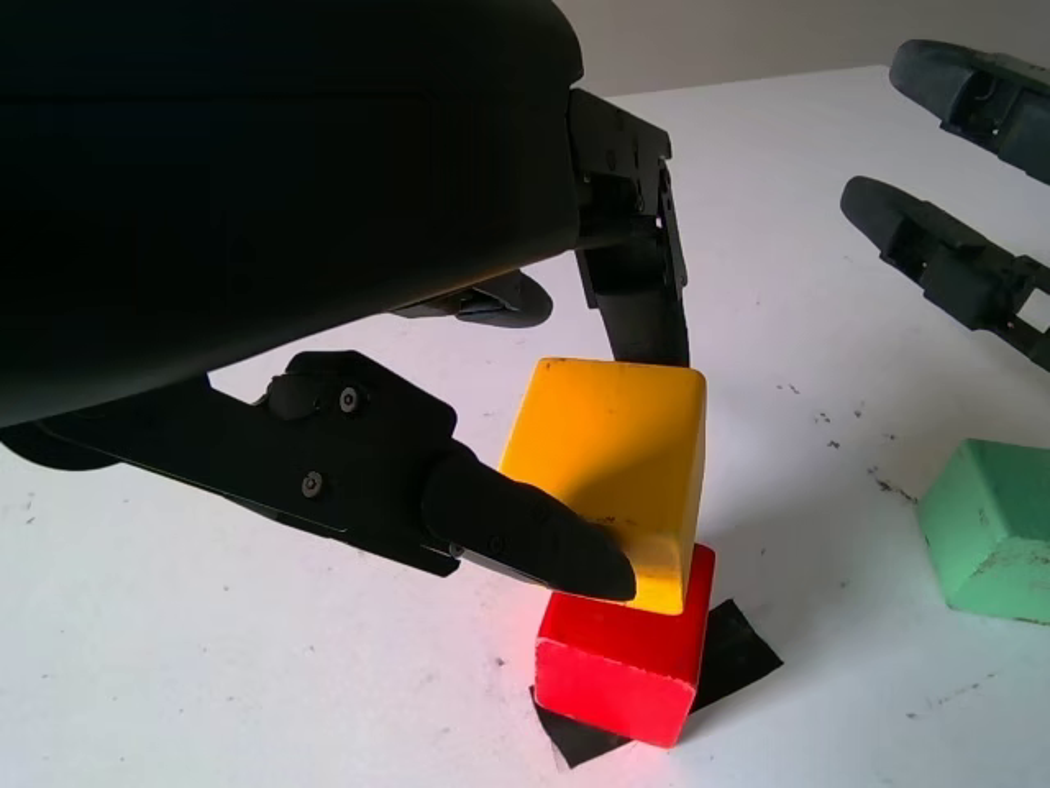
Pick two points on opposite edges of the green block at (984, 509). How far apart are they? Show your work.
True size ≈ 6.1 cm
Endpoints: (984, 442), (984, 613)
Apparent size = 613 - 442 = 171 px
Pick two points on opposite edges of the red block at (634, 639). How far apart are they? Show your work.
True size ≈ 4.5 cm
Endpoints: (542, 626), (702, 649)
Apparent size = √((702 - 542)² + (649 - 626)²) = 162 px
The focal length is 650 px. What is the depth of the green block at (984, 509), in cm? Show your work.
Distance = focal length · true size / apparent size = 650 · 6.1 / 171 = 23.2 cm
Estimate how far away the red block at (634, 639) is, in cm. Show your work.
Distance = focal length · true size / apparent size = 650 · 4.5 / 162 = 18.1 cm
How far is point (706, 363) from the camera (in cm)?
33.0
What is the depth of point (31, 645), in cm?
22.6
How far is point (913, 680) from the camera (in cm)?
21.6
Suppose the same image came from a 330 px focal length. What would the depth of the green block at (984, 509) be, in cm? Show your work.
Distance = focal length · true size / apparent size = 330 · 6.1 / 171 = 11.8 cm
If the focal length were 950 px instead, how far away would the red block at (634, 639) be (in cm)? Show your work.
Distance = focal length · true size / apparent size = 950 · 4.5 / 162 = 26.4 cm
